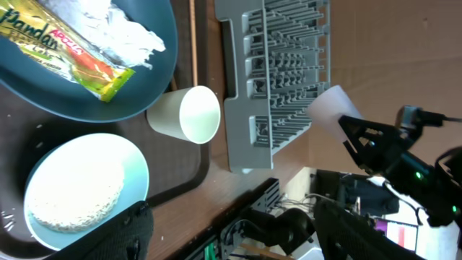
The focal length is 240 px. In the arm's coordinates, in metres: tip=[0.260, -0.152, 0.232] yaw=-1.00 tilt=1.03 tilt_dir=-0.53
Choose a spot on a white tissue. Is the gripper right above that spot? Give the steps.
White tissue: at (127, 43)
Where the gripper would land: (47, 160)
Error right in the picture ≈ 0.089 m
Error up in the picture ≈ 0.126 m
Picture right, in the arm's axes = (cos(yaw), sin(yaw)) = (cos(-1.00), sin(-1.00)) = (0.540, -0.841)
Picture up, in the arm's axes = (-sin(yaw), cos(yaw)) = (0.841, 0.540)
Move = error right · picture right + error up · picture up = 0.089 · (0.540, -0.841) + 0.126 · (0.841, 0.540) = (0.154, -0.007) m
New position = tip + move = (0.260, -0.152) + (0.154, -0.007) = (0.414, -0.159) m
Length of the move = √(0.154² + (-0.007)²) = 0.154 m
Lined up (within 0.02 m)? 0.154 ≥ 0.02, so no
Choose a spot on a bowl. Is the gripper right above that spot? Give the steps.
Bowl: at (108, 147)
Where the gripper would land: (47, 160)
Error right in the picture ≈ 0.064 m
Error up in the picture ≈ 0.003 m
Picture right, in the arm's axes = (cos(yaw), sin(yaw)) = (cos(-1.00), sin(-1.00)) = (0.540, -0.841)
Picture up, in the arm's axes = (-sin(yaw), cos(yaw)) = (0.841, 0.540)
Move = error right · picture right + error up · picture up = 0.064 · (0.540, -0.841) + 0.003 · (0.841, 0.540) = (0.037, -0.052) m
New position = tip + move = (0.260, -0.152) + (0.037, -0.052) = (0.297, -0.204) m
Length of the move = √(0.037² + (-0.052)²) = 0.064 m
Lined up (within 0.02 m)? 0.064 ≥ 0.02, so no
